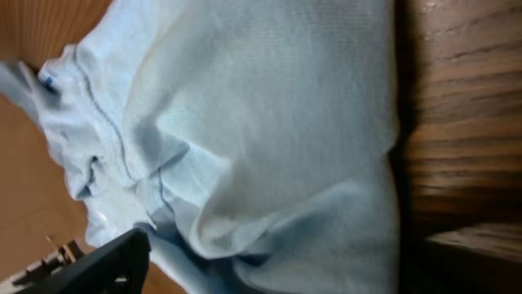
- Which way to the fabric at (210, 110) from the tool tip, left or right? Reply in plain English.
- The fabric at (210, 110) is positioned to the gripper's left.
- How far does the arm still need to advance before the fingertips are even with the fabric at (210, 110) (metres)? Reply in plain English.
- Along where the gripper points, the separation between its tips and the fabric at (210, 110) is 0.009 metres.
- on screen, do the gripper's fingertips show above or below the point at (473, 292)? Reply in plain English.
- In the 2D image, the gripper's fingertips are above the point at (473, 292).
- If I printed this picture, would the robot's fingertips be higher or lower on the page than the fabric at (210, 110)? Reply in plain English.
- The robot's fingertips are lower in the picture.
